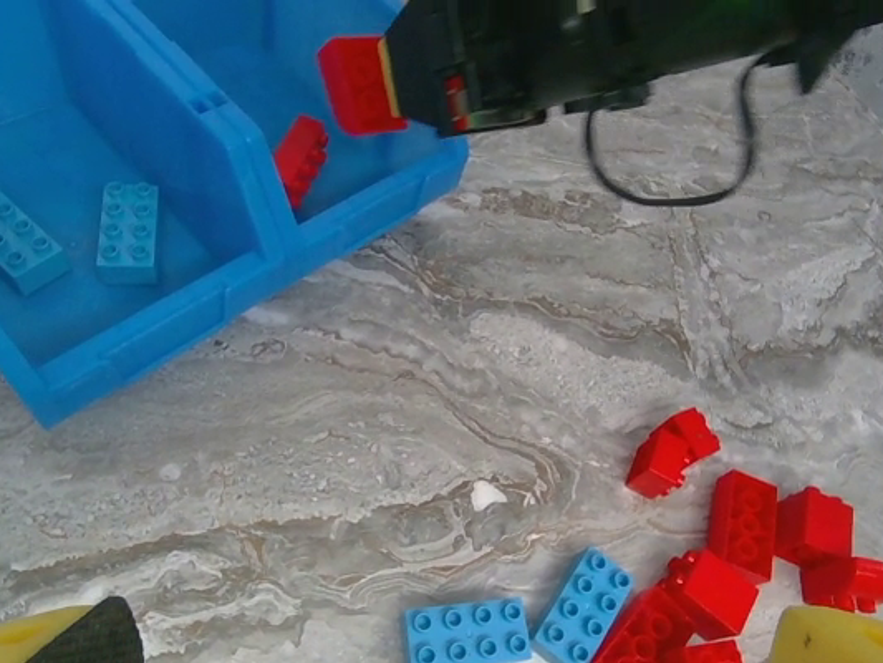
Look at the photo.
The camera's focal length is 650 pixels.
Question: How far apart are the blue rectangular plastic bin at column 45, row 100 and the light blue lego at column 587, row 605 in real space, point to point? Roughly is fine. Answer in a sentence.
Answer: It comes to 0.47 m.

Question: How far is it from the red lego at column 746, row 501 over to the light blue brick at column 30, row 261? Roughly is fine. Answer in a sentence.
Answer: They're about 0.45 m apart.

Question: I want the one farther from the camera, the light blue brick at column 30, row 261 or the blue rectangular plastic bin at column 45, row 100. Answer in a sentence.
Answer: The more distant is the blue rectangular plastic bin.

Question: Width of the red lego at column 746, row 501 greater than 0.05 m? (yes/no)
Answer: no

